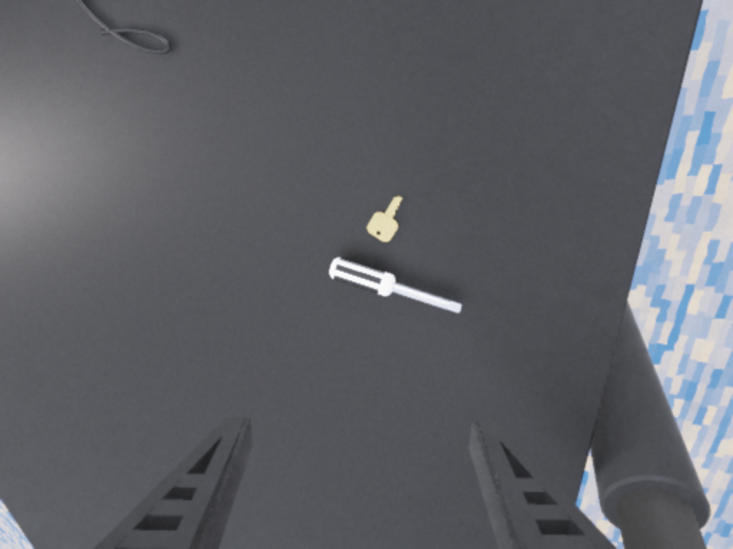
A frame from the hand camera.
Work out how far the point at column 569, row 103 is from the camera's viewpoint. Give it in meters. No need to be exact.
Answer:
approximately 0.30 metres
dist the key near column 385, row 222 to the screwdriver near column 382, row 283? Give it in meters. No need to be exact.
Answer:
approximately 0.05 metres
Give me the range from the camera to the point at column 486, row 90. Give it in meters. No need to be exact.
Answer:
approximately 0.31 metres
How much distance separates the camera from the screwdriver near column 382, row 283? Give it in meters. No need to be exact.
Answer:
approximately 0.39 metres
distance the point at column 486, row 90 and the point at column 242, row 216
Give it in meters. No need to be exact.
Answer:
approximately 0.24 metres
